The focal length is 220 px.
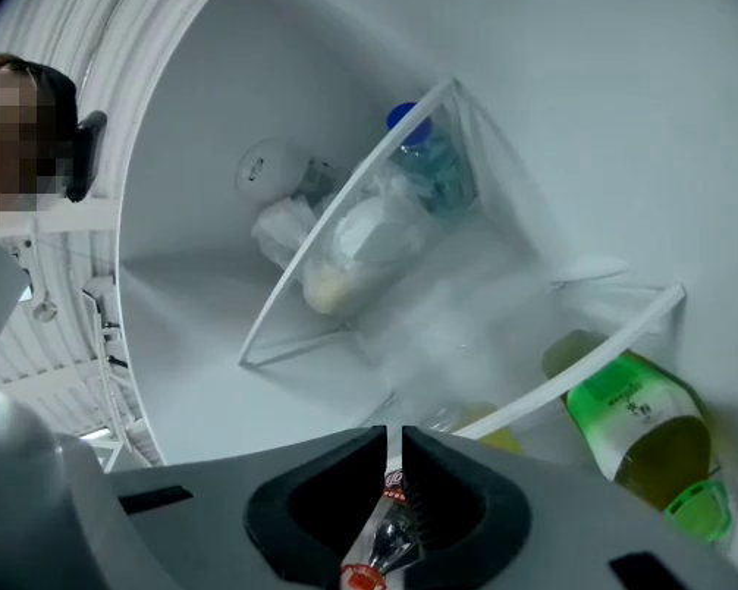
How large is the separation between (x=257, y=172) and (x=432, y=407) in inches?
21.17

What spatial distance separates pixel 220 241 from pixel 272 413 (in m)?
0.293

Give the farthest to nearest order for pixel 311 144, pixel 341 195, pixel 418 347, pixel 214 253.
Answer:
pixel 418 347, pixel 214 253, pixel 311 144, pixel 341 195

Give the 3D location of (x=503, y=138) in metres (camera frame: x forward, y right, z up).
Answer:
(0.135, 0.100, 0.123)

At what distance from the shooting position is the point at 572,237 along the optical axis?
149mm

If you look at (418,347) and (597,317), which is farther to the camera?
(418,347)

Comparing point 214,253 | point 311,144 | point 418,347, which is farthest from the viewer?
point 418,347

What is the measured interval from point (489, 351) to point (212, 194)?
0.524 metres

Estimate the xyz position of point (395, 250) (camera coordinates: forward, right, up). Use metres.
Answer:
(0.327, 0.039, 0.067)

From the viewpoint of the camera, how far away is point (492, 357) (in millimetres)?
364

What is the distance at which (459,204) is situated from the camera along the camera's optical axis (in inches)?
13.13

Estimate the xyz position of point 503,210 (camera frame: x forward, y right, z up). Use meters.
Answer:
(0.278, 0.191, 0.125)

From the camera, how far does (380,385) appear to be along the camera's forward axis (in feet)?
1.545

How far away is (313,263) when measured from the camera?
0.342 meters

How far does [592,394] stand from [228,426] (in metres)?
0.413

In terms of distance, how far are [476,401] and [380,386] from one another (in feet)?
0.676

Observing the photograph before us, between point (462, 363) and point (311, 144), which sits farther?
point (462, 363)

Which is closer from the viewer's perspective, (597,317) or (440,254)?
(597,317)

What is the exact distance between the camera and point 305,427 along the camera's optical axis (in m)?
0.303

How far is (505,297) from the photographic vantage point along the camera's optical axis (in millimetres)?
349

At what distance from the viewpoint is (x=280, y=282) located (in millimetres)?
222

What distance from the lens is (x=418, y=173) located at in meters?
0.227

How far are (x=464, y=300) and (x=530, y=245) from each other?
5.93 inches
